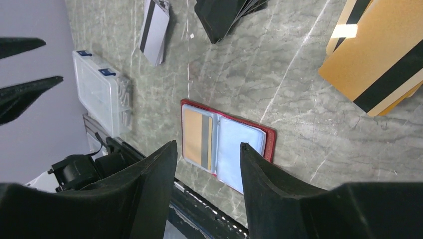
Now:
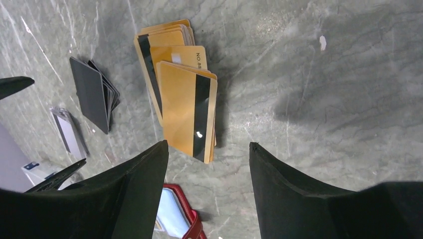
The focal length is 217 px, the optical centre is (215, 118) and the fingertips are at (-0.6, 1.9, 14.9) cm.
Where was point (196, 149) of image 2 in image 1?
[368, 93]
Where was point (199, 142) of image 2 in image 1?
[381, 86]
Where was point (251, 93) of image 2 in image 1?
out of view
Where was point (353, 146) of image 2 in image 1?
out of view
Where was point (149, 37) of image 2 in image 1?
out of view
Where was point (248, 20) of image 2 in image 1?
out of view
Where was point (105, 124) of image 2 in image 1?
[224, 29]
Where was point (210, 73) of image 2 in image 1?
out of view
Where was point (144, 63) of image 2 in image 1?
out of view
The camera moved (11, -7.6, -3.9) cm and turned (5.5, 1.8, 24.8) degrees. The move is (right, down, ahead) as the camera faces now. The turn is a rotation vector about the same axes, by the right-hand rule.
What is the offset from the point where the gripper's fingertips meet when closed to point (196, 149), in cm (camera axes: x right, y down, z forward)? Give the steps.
In image 1: (368, 93)
Lens distortion: small
Corrected for the turn = (368, 93) rotated by (-5.5, -1.8, -24.8) degrees = (336, 56)
Parallax in x = 336 - 196 = 140 px
Pixels from centre = 336 - 215 = 121 px
Depth = (focal length · move right - pixels from centre · move ahead) / parallax = (217 · 11 - 121 · (-3.9)) / 140 = (2387 - (-471.9)) / 140 = 2858.9 / 140 = 20.4 cm
Right of the camera = (x - centre x) · depth / focal length = (196 - 215) · 20.4 / 217 = -1.8 cm
Down from the camera = (y - centre y) · depth / focal length = (149 - 118) · 20.4 / 217 = 2.9 cm
From the fingertips = (right, down, depth) - fingertips = (-1.8, 2.9, 20.4) - (-0.6, 1.9, 14.9) = (-1.2, 1.0, 5.5) cm
Between the fingers? no
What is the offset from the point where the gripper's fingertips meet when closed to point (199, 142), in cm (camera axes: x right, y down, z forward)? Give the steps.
In image 1: (381, 86)
Lens distortion: small
Corrected for the turn = (381, 86) rotated by (-5.5, -1.8, -24.8) degrees = (344, 45)
Parallax in x = 344 - 199 = 145 px
Pixels from centre = 344 - 215 = 129 px
Depth = (focal length · move right - pixels from centre · move ahead) / parallax = (217 · 11 - 129 · (-3.9)) / 145 = (2387 - (-503.1)) / 145 = 2890.1 / 145 = 19.9 cm
Right of the camera = (x - centre x) · depth / focal length = (199 - 215) · 19.9 / 217 = -1.5 cm
Down from the camera = (y - centre y) · depth / focal length = (142 - 118) · 19.9 / 217 = 2.2 cm
From the fingertips = (right, down, depth) - fingertips = (-1.5, 2.2, 19.9) - (-0.6, 1.9, 14.9) = (-0.9, 0.3, 5.0) cm
Between the fingers? no
